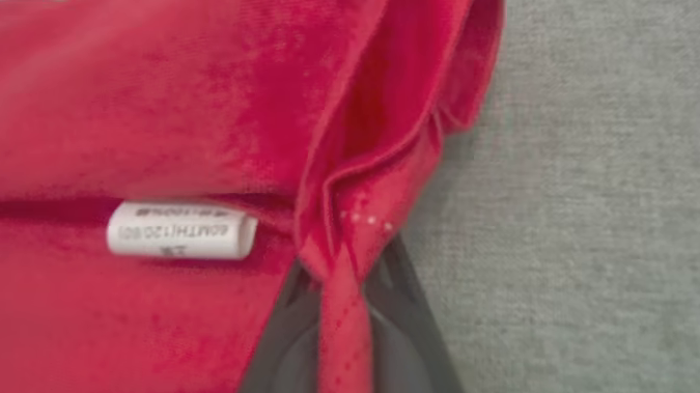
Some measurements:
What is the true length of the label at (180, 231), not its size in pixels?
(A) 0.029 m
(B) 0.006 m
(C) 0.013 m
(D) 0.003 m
(A)
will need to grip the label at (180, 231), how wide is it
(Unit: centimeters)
1.1 cm
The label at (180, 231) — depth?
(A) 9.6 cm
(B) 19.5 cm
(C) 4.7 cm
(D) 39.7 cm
(A)
